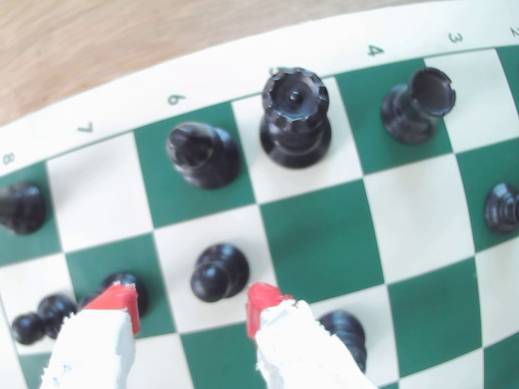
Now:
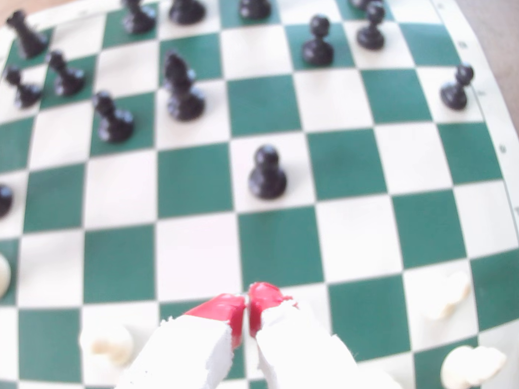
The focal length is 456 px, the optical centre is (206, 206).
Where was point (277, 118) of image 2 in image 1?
[458, 332]
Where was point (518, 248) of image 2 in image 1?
out of view
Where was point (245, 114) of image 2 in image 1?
[420, 335]
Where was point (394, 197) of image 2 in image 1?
out of view
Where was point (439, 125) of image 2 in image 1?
out of view
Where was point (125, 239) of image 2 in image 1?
out of view
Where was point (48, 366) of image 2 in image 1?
out of view
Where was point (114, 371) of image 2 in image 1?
out of view
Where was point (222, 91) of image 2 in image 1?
[388, 301]
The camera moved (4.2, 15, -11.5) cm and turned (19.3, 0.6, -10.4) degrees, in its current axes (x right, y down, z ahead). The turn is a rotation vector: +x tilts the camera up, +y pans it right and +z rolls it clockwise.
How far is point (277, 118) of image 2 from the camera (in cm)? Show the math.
Same point in image 1: (458, 332)
Lens distortion: too large to triangulate
Depth by eye ~ 22.6 cm
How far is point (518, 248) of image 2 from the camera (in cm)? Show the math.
Same point in image 1: out of view, so can't triangulate
Depth by eye ~ 17.8 cm
